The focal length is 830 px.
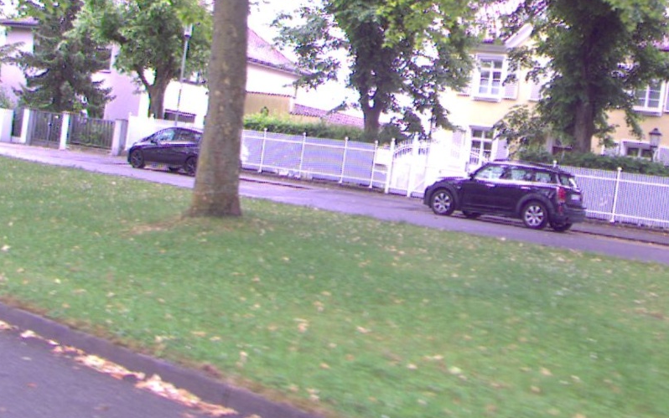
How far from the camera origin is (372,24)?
2851cm

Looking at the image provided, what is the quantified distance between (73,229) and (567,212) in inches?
474

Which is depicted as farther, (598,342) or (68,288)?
(68,288)

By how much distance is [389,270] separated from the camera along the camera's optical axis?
9545 millimetres

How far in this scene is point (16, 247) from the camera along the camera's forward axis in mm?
10013

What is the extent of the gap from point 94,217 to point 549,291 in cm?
664

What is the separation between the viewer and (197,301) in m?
7.71

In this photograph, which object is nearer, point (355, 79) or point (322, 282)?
point (322, 282)

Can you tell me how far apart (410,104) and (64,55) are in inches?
740

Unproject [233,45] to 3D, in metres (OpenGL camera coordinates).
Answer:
(-1.33, 2.18, -11.91)

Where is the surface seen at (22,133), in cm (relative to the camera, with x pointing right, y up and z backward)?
(-1392, 334, -4138)

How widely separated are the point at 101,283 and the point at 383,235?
5.01 metres

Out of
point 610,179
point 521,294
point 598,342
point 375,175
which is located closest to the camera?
point 598,342

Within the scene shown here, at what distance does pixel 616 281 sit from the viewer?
994 centimetres

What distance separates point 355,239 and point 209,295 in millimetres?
4050

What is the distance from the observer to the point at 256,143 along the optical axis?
108 feet

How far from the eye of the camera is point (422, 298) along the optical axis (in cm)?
828

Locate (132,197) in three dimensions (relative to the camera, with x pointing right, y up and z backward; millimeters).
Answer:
(-3560, 218, -16107)

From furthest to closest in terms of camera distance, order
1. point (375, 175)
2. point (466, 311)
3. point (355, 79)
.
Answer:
point (355, 79), point (375, 175), point (466, 311)

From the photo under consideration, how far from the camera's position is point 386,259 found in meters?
10.3

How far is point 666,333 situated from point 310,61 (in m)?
27.0

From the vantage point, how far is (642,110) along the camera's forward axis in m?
32.1

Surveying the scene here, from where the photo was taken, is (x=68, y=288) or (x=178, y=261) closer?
(x=68, y=288)
